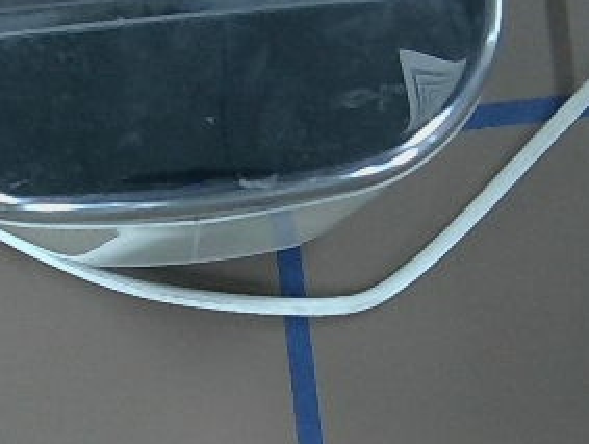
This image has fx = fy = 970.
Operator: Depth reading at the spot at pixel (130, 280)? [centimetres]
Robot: 38.9
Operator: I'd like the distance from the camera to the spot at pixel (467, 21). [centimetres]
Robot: 22.8
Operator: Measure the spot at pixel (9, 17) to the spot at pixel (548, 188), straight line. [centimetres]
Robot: 26.2
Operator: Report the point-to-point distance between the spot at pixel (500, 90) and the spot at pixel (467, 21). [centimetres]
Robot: 19.6
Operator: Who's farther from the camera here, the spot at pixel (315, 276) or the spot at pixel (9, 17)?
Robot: spot at pixel (315, 276)
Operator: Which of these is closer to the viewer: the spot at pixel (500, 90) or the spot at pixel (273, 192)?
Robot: spot at pixel (273, 192)
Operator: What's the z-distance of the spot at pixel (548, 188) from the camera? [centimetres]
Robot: 41.5
